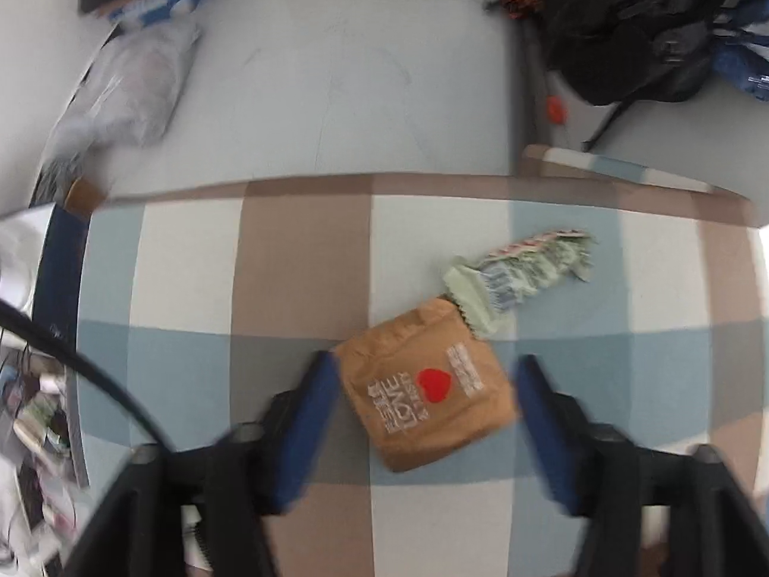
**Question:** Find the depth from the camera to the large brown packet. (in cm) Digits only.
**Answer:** 14.4

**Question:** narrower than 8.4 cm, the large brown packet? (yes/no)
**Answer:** yes

